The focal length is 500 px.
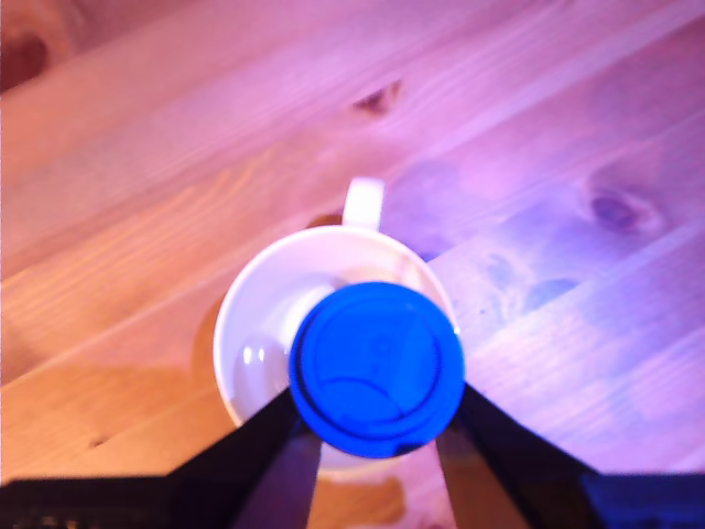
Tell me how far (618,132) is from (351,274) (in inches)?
6.65

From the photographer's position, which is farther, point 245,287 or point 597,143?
point 597,143

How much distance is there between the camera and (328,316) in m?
0.097

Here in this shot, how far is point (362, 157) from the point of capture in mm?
261

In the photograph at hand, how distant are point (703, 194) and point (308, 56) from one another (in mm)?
217

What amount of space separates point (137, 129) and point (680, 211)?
11.13 inches

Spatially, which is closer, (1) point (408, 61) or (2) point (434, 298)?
(2) point (434, 298)

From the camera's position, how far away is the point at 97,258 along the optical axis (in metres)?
0.251

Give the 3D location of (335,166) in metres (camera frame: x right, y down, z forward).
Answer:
(-0.008, -0.051, 0.260)

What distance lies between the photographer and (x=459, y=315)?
24.7cm

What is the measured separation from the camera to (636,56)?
0.271m

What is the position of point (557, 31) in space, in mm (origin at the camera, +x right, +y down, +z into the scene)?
(112, -127, 274)

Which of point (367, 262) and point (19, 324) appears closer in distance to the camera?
point (367, 262)

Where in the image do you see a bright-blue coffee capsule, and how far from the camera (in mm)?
[376,367], 93 mm

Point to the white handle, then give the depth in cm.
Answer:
(362, 202), 19.2 cm

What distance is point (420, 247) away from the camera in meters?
0.252

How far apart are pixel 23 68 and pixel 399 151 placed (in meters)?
0.207

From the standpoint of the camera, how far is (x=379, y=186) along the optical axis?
196 mm

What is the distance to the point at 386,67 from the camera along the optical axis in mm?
270
